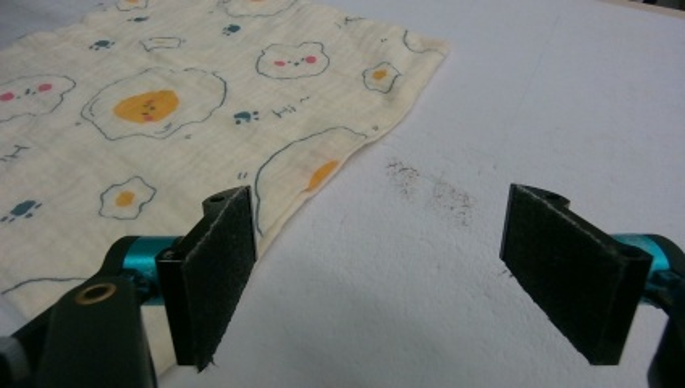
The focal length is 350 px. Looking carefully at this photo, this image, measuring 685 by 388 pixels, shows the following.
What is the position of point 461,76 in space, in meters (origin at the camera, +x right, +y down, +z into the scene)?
(0.083, -0.081, 0.244)

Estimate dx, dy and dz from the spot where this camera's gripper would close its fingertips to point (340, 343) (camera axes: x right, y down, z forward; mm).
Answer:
(-10, 50, 20)

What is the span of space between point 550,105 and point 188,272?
236mm

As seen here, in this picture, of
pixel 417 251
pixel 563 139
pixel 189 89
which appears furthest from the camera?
pixel 189 89

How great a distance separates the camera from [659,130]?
208mm

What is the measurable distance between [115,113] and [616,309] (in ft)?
0.849

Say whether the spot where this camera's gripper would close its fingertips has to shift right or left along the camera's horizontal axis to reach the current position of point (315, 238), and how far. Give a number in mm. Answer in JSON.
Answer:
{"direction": "left", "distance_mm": 21}

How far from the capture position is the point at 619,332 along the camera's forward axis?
0.218 feet

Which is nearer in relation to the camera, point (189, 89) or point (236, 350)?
point (236, 350)

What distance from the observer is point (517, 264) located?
9.6 cm

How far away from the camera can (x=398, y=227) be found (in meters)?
0.166

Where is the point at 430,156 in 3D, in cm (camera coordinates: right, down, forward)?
(4.9, -2.1, 19.6)

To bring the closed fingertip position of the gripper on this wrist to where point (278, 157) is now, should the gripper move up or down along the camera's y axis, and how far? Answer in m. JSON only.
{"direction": "up", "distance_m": 0.026}

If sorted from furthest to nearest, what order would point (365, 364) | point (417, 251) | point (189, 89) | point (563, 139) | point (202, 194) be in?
point (189, 89) > point (563, 139) > point (202, 194) > point (417, 251) > point (365, 364)

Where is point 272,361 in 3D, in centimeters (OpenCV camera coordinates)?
(-2.6, 6.2, 12.9)

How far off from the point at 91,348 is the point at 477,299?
0.133m

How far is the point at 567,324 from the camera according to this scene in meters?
0.077

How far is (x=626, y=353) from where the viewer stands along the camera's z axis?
0.130 metres

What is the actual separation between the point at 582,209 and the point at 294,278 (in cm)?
14.3

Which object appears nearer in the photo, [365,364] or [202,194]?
[365,364]

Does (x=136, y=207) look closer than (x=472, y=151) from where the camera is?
Yes

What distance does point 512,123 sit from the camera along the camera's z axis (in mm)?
212

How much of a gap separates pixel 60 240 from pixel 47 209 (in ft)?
0.077

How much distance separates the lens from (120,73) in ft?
0.816

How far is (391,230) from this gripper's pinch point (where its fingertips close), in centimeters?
5.6

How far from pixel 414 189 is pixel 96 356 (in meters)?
0.153

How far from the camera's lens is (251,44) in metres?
0.272
